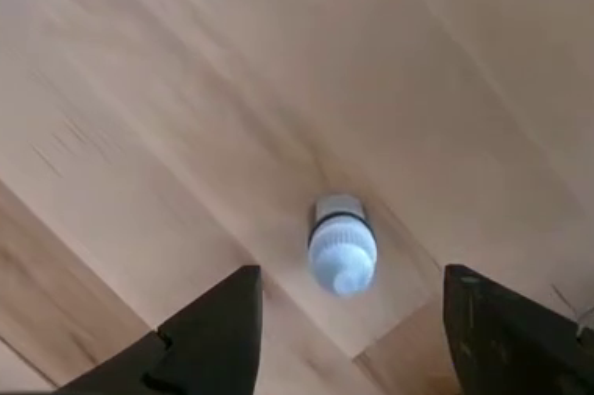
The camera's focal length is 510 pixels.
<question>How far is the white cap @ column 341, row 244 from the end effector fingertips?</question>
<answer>Approximately 17 mm.</answer>
